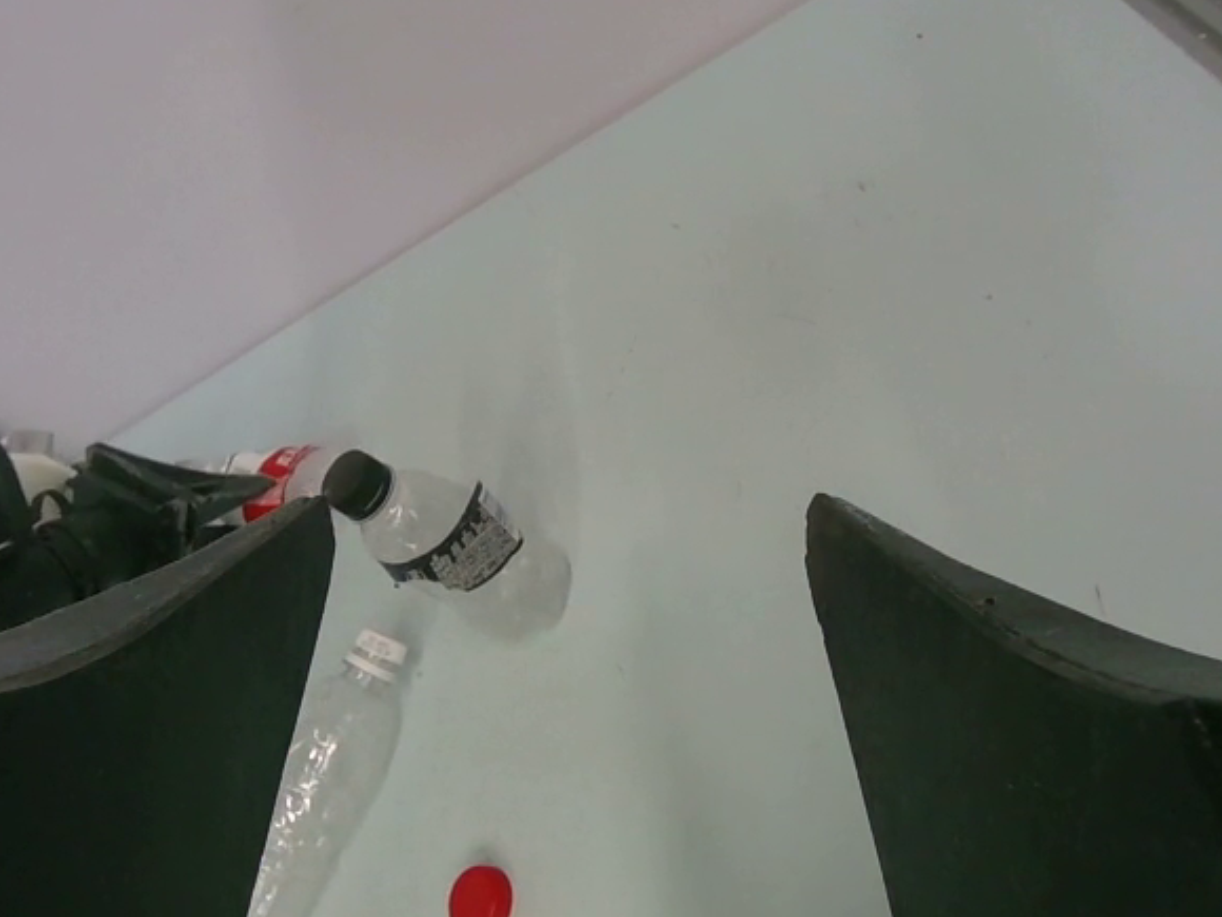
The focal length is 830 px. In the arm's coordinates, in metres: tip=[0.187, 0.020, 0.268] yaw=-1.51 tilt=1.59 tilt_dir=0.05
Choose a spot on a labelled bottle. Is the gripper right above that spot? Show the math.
Labelled bottle: pixel (439, 534)
Where the gripper would land: (952, 826)
Offset right in the image ≈ -0.170 m
Offset up in the image ≈ 0.131 m
Image right, in the arm's axes = (cos(yaw), sin(yaw)) = (cos(-1.51), sin(-1.51)) = (0.061, -0.998)
Image up, in the arm's axes = (-sin(yaw), cos(yaw)) = (0.998, 0.061)
Move = offset right * image right + offset up * image up = -0.170 * (0.061, -0.998) + 0.131 * (0.998, 0.061) = (0.120, 0.178) m
New position = tip + move = (0.187, 0.020) + (0.120, 0.178) = (0.307, 0.198) m
Length of the move = sqrt(0.120^2 + 0.178^2) = 0.215 m
Lined up (within 0.02 m)? 0.215 >= 0.02, so no
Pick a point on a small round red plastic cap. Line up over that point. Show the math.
Small round red plastic cap: pixel (481, 894)
Where the gripper would land: (952, 826)
Offset right in the image ≈ -0.219 m
Offset up in the image ≈ -0.002 m
Image right, in the arm's axes = (cos(yaw), sin(yaw)) = (cos(-1.51), sin(-1.51)) = (0.061, -0.998)
Image up, in the arm's axes = (-sin(yaw), cos(yaw)) = (0.998, 0.061)
Move = offset right * image right + offset up * image up = -0.219 * (0.061, -0.998) + (-0.002) * (0.998, 0.061) = (-0.015, 0.218) m
New position = tip + move = (0.187, 0.020) + (-0.015, 0.218) = (0.172, 0.238) m
Length of the move = sqrt((-0.015)^2 + 0.218^2) = 0.219 m
Already lined up (within 0.02 m)? 0.219 >= 0.02, so no
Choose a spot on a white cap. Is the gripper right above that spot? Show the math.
White cap: pixel (373, 652)
Where the gripper would land: (952, 826)
Offset right in the image ≈ -0.280 m
Offset up in the image ≈ 0.125 m
Image right, in the arm's axes = (cos(yaw), sin(yaw)) = (cos(-1.51), sin(-1.51)) = (0.061, -0.998)
Image up, in the arm's axes = (-sin(yaw), cos(yaw)) = (0.998, 0.061)
Move = offset right * image right + offset up * image up = -0.280 * (0.061, -0.998) + 0.125 * (0.998, 0.061) = (0.108, 0.287) m
New position = tip + move = (0.187, 0.020) + (0.108, 0.287) = (0.295, 0.307) m
Length of the move = sqrt(0.108^2 + 0.287^2) = 0.307 m
Lined up (within 0.02 m)? 0.307 >= 0.02, so no
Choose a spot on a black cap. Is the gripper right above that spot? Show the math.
Black cap: pixel (359, 481)
Where the gripper would land: (952, 826)
Offset right in the image ≈ -0.181 m
Offset up in the image ≈ 0.140 m
Image right, in the arm's axes = (cos(yaw), sin(yaw)) = (cos(-1.51), sin(-1.51)) = (0.061, -0.998)
Image up, in the arm's axes = (-sin(yaw), cos(yaw)) = (0.998, 0.061)
Move = offset right * image right + offset up * image up = -0.181 * (0.061, -0.998) + 0.140 * (0.998, 0.061) = (0.129, 0.189) m
New position = tip + move = (0.187, 0.020) + (0.129, 0.189) = (0.316, 0.209) m
Length of the move = sqrt(0.129^2 + 0.189^2) = 0.229 m
Lined up (within 0.02 m)? 0.229 >= 0.02, so no
